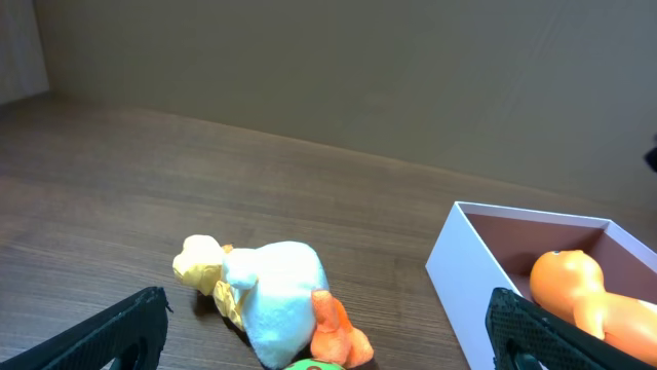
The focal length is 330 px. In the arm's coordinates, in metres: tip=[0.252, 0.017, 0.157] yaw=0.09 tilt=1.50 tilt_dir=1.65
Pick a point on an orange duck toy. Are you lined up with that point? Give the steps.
Orange duck toy: pixel (617, 318)
Where the gripper would land if lowered vertically: below the image
Error right in the image ≈ 0.274 m
Error up in the image ≈ 0.123 m
Image right, in the arm's axes = (cos(yaw), sin(yaw)) = (cos(0.09), sin(0.09)) = (0.996, 0.090)
Image up, in the arm's axes = (-sin(yaw), cos(yaw)) = (-0.090, 0.996)
Move = error right * image right + error up * image up = 0.274 * (0.996, 0.090) + 0.123 * (-0.090, 0.996) = (0.262, 0.147) m
New position = tip + move = (0.252, 0.017) + (0.262, 0.147) = (0.514, 0.164) m
Distance to move = sqrt(0.262^2 + 0.147^2) = 0.300 m
Lined up (within 0.02 m)? 0.300 >= 0.02, so no
